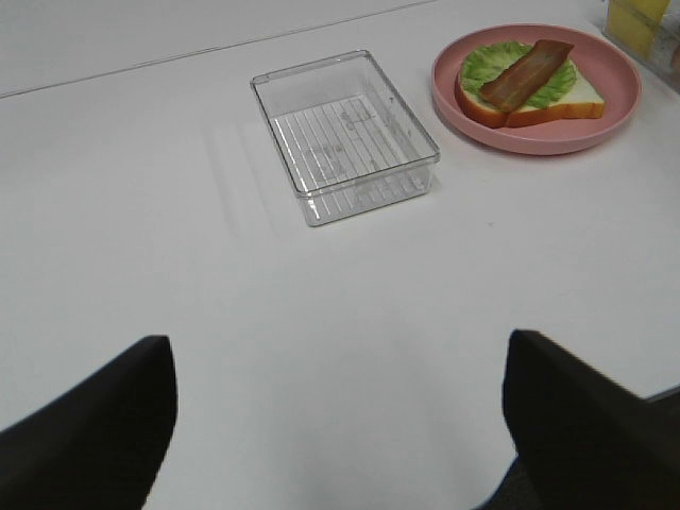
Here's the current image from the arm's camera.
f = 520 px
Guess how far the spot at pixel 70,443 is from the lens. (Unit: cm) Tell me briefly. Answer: Seen from the camera, the spot at pixel 70,443 lies at a depth of 7.6 centimeters.
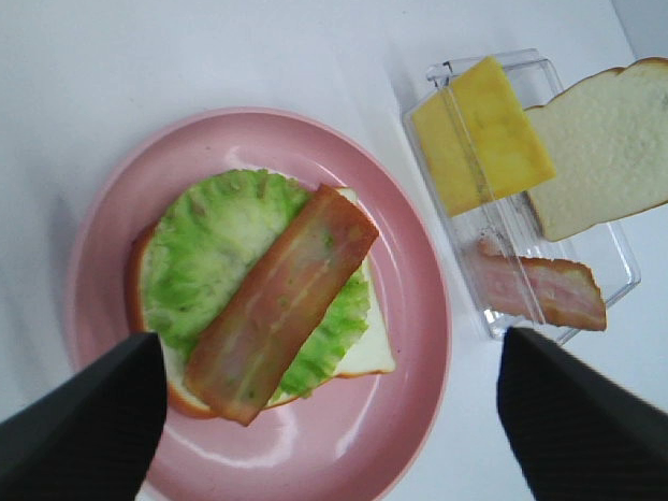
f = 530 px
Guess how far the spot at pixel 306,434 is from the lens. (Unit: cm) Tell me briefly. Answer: Seen from the camera, the spot at pixel 306,434 lies at a depth of 28.6 centimeters.
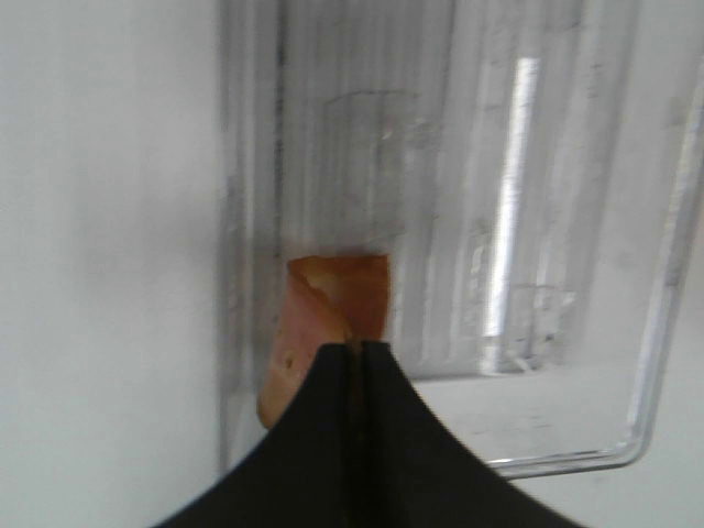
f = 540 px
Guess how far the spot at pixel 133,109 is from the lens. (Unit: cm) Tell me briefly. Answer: Seen from the camera, the spot at pixel 133,109 lies at a depth of 16.8 centimeters.
